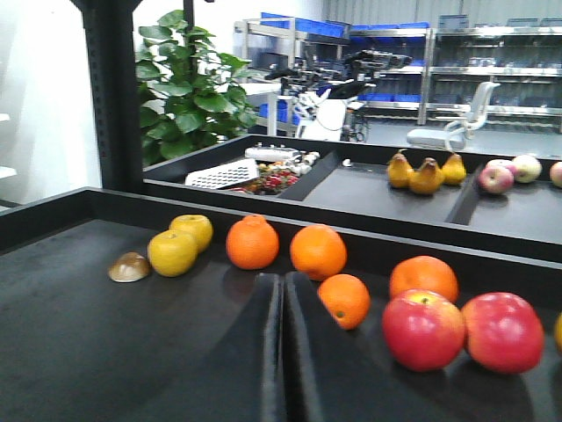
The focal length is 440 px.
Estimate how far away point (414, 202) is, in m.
1.134
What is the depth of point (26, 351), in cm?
54.7
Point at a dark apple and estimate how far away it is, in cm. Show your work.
Position in the image: (424, 330)
Opposite edges: (383, 330), (464, 330)
Size in the image = 464 - 383 = 81 px
True size ≈ 9.1 cm
Depth = focal length · true size / size in the image = 440 · 9.1 / 81 = 49.4 cm
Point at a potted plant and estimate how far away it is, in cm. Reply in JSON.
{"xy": [196, 105], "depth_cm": 234.9}
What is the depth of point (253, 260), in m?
0.741
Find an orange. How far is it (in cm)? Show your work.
Position in the image: (344, 294)
Opposite edges: (331, 277), (363, 320)
Size in the image = √((363 - 331)² + (320 - 277)²) = 54 px
True size ≈ 7.0 cm
Depth = focal length · true size / size in the image = 440 · 7.0 / 54 = 57.0 cm
